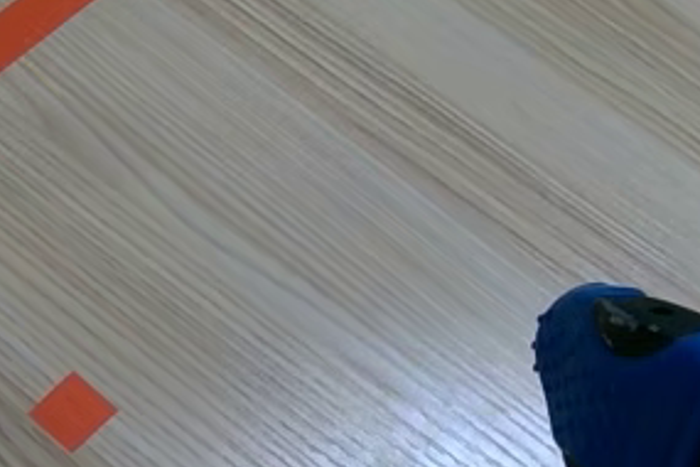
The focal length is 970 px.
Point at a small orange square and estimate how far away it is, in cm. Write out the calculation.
Pixel: (77, 409)
Edges: (49, 435), (94, 390)
Apparent size = sqrt((94 - 49)**2 + (435 - 390)**2) = 64 px
Real size ~ 2.0 cm
Distance from the camera = focal length * real size / apparent size = 970 * 2.0 / 64 = 30.3 cm
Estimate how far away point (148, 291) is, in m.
0.332
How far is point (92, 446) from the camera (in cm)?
30.5
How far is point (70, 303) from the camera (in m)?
0.325
